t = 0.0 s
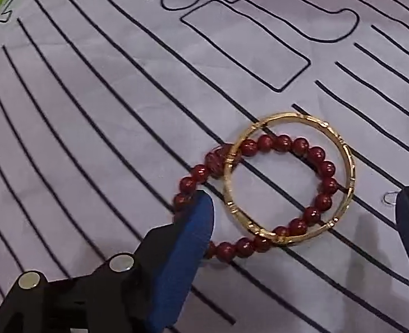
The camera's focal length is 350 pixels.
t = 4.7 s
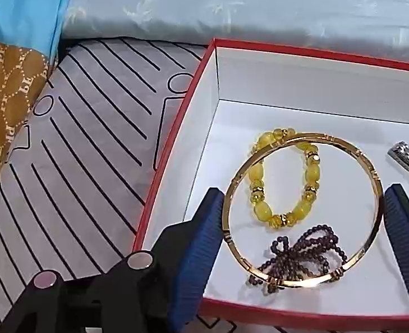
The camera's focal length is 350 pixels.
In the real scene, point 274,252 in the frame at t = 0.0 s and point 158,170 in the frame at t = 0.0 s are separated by 2.4 in, point to point.
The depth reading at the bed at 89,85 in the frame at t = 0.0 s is 6.9 in.
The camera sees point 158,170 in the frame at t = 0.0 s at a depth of 6.1 in.
